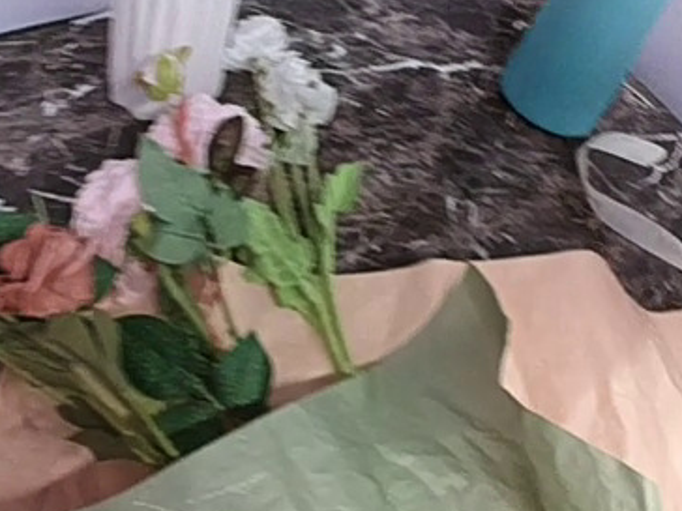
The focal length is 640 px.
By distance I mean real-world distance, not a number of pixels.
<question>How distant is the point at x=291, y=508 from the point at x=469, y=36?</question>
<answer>About 50.8cm.</answer>
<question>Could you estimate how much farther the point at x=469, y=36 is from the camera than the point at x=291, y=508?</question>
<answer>Close to 36.0cm.</answer>
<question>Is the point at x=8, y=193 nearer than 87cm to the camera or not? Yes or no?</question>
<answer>Yes</answer>
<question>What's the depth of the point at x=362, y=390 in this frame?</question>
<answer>It's about 32.5cm away.</answer>
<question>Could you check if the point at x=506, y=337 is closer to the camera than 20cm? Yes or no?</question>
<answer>No</answer>
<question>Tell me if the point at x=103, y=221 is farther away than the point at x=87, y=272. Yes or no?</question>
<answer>Yes</answer>
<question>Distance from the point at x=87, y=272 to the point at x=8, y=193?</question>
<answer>Roughly 15.4cm in a straight line.</answer>
